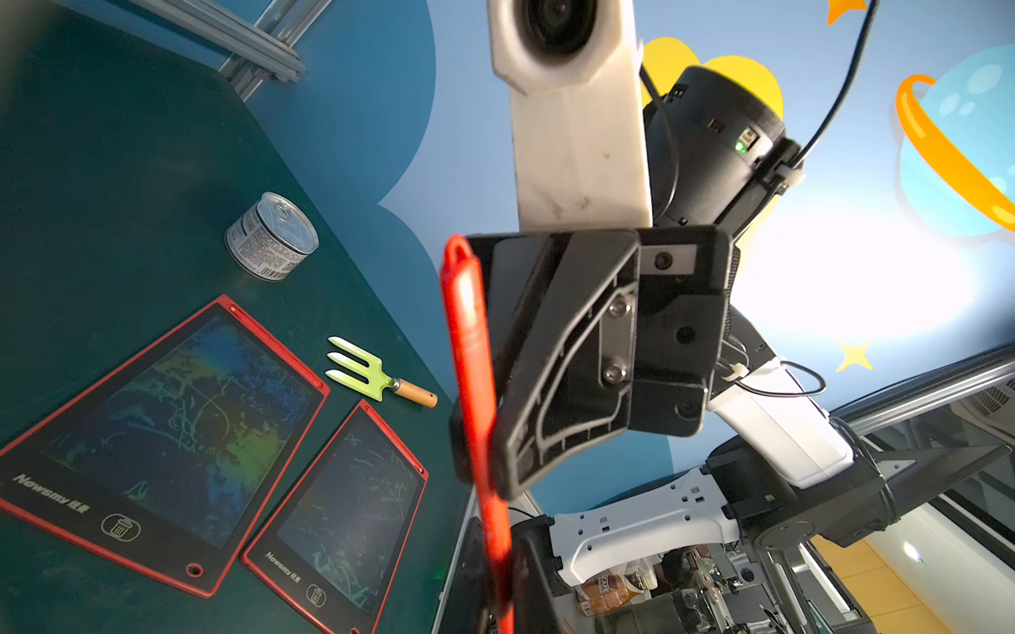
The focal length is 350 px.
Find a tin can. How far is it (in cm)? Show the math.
Location: (271, 235)
Opposite edges: (242, 267), (300, 211)
Size in the image = sqrt((300 - 242)^2 + (267 - 211)^2) = 81 px
Physical size ≈ 8.9 cm
Depth = focal length * physical size / size in the image = 350 * 8.9 / 81 = 38.5 cm
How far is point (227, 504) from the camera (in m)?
0.28
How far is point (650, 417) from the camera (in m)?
0.13
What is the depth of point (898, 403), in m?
0.58
